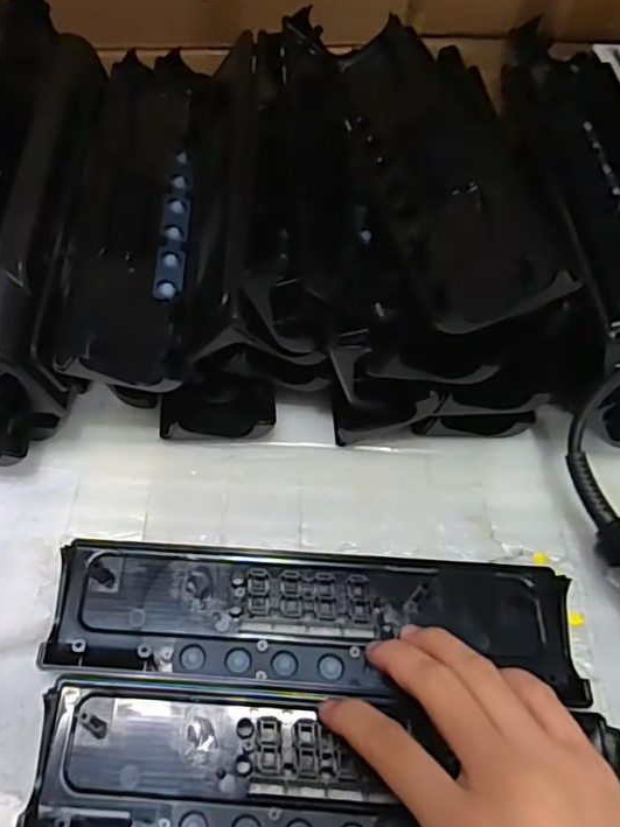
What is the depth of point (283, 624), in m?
0.318
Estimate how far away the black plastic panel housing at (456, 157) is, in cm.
40.0
